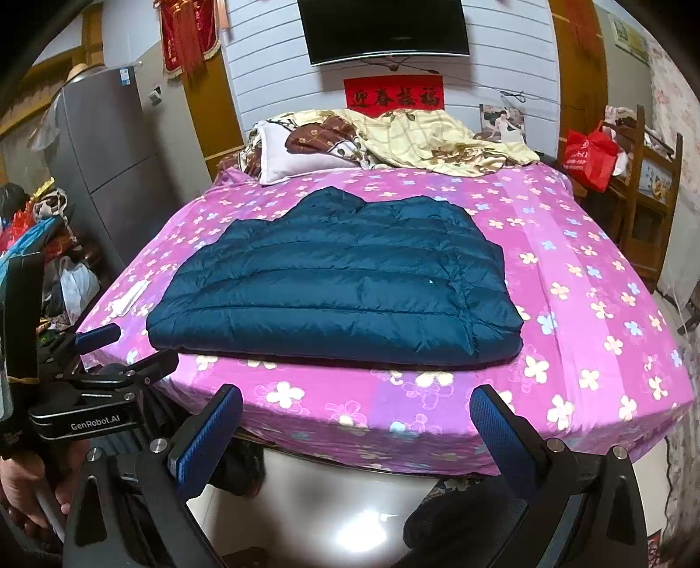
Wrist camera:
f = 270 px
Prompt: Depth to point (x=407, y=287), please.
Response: It's 29.3 cm away.

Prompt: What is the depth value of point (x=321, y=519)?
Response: Around 54.7 cm.

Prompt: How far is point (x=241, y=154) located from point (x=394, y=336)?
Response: That's roughly 128.7 cm.

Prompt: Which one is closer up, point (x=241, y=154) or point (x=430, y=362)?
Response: That's point (x=430, y=362).

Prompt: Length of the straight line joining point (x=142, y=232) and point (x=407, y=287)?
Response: About 161.7 cm.

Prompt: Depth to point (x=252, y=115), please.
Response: Somewhere near 117.6 cm.

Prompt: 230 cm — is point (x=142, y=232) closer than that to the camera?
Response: Yes.

